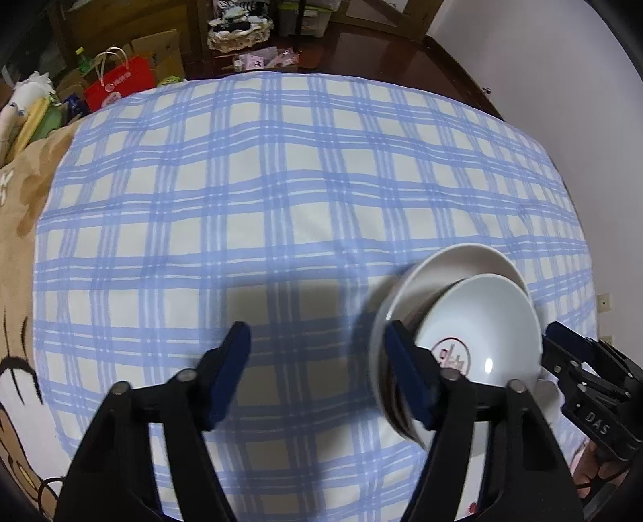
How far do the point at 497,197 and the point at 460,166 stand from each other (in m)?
0.06

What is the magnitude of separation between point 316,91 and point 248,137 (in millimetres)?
99

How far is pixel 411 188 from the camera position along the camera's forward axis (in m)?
0.21

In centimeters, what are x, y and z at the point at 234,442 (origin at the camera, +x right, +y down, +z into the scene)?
(-5.9, 12.8, 13.4)

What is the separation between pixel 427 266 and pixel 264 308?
10.8 centimetres

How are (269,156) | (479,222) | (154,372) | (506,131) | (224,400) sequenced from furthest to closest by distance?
1. (506,131)
2. (479,222)
3. (269,156)
4. (154,372)
5. (224,400)

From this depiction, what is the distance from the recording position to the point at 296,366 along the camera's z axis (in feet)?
0.51

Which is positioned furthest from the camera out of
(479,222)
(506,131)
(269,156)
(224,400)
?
(506,131)

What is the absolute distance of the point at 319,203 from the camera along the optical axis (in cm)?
18.4

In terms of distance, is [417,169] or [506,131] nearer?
[417,169]

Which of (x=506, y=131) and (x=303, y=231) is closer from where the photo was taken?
(x=303, y=231)

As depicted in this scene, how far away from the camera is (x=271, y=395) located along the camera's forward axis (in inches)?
5.82

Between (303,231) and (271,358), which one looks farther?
(303,231)

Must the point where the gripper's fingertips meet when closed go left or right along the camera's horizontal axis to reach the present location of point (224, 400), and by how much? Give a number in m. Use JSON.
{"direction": "left", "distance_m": 0.033}

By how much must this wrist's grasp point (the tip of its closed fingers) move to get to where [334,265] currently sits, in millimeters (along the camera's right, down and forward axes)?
(12, -33, 44)

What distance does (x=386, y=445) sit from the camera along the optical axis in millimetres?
149

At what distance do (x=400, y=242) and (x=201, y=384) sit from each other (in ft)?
0.56

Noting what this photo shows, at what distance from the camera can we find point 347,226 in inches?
7.22

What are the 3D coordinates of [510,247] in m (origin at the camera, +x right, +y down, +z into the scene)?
(0.210, -0.016, 0.211)

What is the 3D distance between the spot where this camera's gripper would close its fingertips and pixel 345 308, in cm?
4.2

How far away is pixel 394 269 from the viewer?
0.595ft

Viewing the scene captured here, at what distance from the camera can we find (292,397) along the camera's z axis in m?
0.15

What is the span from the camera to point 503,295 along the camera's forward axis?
12.4 centimetres

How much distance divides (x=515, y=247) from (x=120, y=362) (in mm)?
389

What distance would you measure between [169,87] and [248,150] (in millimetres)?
176

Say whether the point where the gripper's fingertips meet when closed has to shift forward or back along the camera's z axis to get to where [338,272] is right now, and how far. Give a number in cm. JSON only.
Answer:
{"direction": "forward", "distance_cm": 4.3}

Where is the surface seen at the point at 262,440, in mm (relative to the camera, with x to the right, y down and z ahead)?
(-39, 125, 138)
